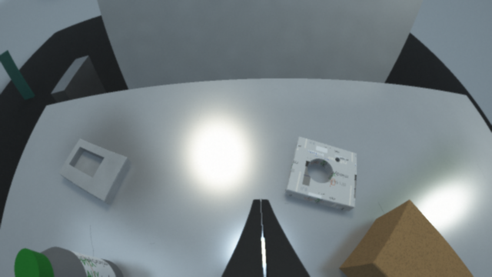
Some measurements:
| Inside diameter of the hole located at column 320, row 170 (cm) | 2.8cm |
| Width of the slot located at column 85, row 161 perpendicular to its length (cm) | 2.7cm |
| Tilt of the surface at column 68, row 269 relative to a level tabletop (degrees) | 62° |
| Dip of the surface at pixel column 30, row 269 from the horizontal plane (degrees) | 0° |
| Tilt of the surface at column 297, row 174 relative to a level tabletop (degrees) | 0° |
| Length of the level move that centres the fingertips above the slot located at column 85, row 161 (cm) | 20.1cm |
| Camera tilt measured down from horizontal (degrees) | 54° |
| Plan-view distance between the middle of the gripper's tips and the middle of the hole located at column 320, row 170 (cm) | 7.2cm |
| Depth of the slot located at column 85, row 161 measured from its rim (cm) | 1.0cm |
